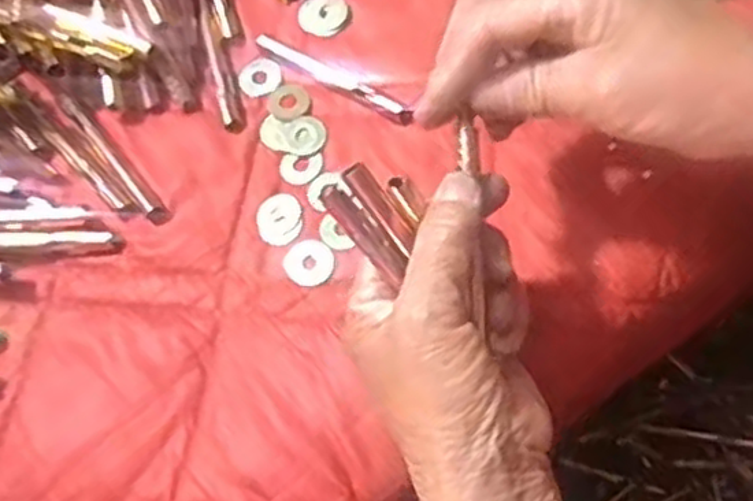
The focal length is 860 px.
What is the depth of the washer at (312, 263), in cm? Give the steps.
Endpoints: (282, 263), (335, 263)
Real size ~ 2.5 cm
Apparent size = 335 - 282 = 53 px
Depth = focal length * real size / apparent size = 860 * 2.5 / 53 = 40.6 cm
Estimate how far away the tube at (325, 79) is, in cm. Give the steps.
Endpoints: (257, 37), (412, 117)
Real size ~ 9.0 cm
Apparent size = sqrt((412 - 257)**2 + (117 - 37)**2) = 174 px
Depth = focal length * real size / apparent size = 860 * 9.0 / 174 = 44.5 cm
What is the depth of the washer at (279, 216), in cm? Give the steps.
Endpoints: (278, 193), (278, 247)
Real size ~ 2.7 cm
Apparent size = 247 - 193 = 54 px
Depth = focal length * real size / apparent size = 860 * 2.7 / 54 = 43.0 cm
